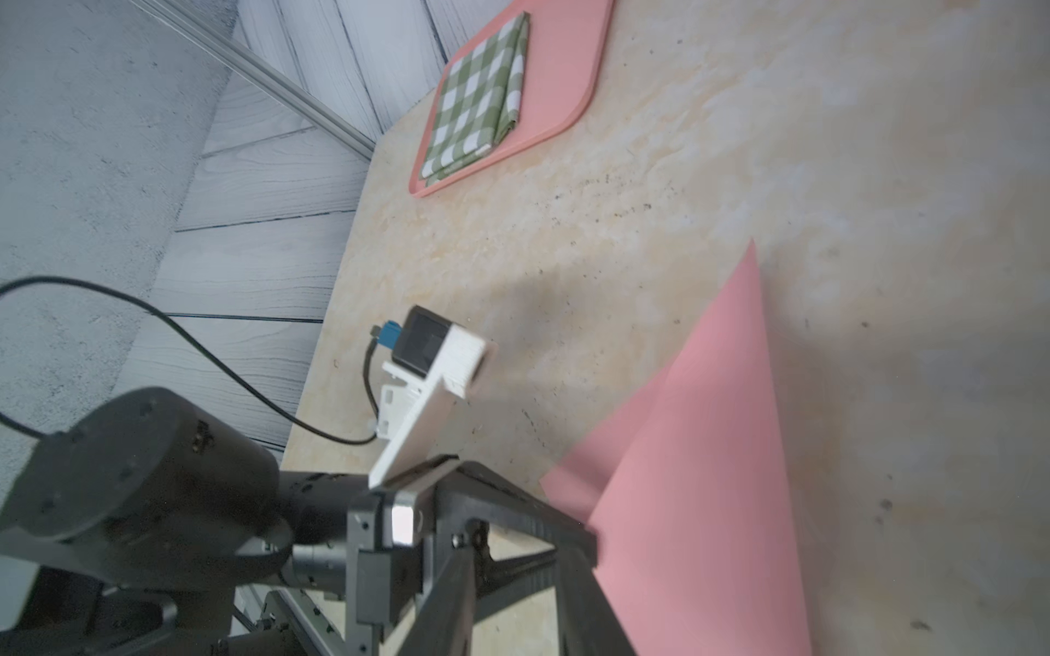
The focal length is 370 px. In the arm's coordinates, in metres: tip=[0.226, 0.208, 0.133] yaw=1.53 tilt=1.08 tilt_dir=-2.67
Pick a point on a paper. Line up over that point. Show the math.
Paper: pixel (710, 455)
Spot straight below the gripper: (677, 544)
Error right in the image ≈ 0.019 m
Error up in the image ≈ 0.035 m
Image right, in the arm's axes = (cos(yaw), sin(yaw)) = (cos(1.53), sin(1.53)) = (0.041, 0.999)
Image up, in the arm's axes = (-sin(yaw), cos(yaw)) = (-0.999, 0.041)
Move = error right × image right + error up × image up = 0.019 × (0.041, 0.999) + 0.035 × (-0.999, 0.041) = (-0.034, 0.020) m
Goal = tip + move = (0.226, 0.208) + (-0.034, 0.020) = (0.192, 0.228) m
Distance to move = √((-0.034)² + 0.020²) = 0.039 m
Lined up already (within 0.02 m)? 0.039 ≥ 0.02, so no
